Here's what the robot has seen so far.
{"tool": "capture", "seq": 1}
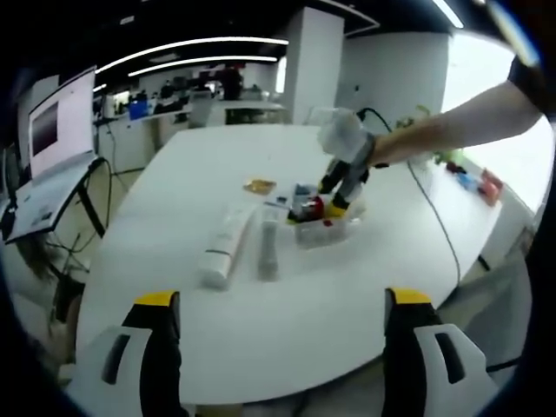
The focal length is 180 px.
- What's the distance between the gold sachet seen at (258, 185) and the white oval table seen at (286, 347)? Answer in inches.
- roughly 14.3 inches
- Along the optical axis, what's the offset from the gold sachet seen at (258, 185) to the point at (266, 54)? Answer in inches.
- roughly 138.3 inches
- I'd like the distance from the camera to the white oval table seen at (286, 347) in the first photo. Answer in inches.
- roughly 6.8 inches
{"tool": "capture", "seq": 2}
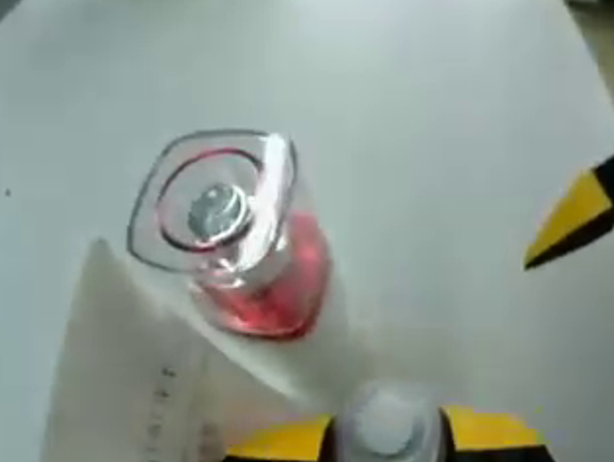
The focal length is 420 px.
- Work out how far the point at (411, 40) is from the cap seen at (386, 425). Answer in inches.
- roughly 14.6 inches
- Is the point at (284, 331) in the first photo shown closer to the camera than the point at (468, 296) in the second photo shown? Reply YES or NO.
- YES
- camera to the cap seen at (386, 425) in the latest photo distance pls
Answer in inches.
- roughly 4.0 inches
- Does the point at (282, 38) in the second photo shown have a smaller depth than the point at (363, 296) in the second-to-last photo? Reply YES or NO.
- NO
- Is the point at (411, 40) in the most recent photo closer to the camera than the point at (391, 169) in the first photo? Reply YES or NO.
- YES
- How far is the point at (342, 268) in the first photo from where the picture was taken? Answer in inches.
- roughly 10.9 inches
